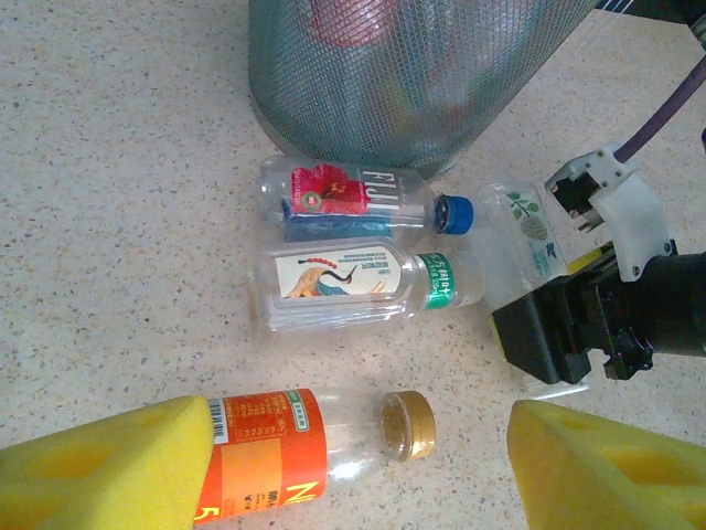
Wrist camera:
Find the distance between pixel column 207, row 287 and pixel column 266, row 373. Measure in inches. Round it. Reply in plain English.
Going straight from pixel column 207, row 287 to pixel column 266, row 373 covers 3 inches.
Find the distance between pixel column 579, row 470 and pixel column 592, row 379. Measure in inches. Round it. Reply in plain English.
Going straight from pixel column 579, row 470 to pixel column 592, row 379 covers 13 inches.
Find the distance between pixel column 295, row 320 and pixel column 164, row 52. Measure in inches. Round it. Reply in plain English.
Going straight from pixel column 295, row 320 to pixel column 164, row 52 covers 11 inches.
